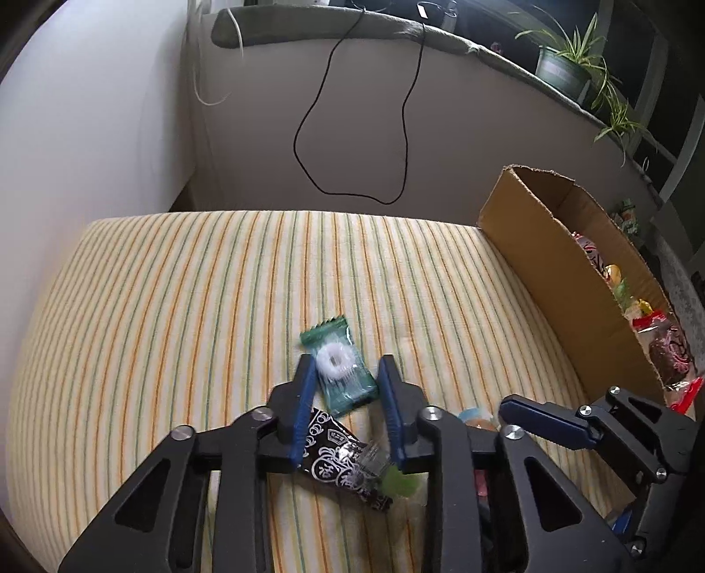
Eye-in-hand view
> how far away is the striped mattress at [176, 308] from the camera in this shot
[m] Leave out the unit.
0.127
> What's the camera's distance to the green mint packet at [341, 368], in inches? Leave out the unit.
4.7
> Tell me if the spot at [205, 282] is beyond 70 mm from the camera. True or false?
true
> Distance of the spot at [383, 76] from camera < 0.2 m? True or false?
false
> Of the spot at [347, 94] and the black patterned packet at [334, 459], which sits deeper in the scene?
spot at [347, 94]
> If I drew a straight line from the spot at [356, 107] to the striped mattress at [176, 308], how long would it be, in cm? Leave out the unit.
41.2
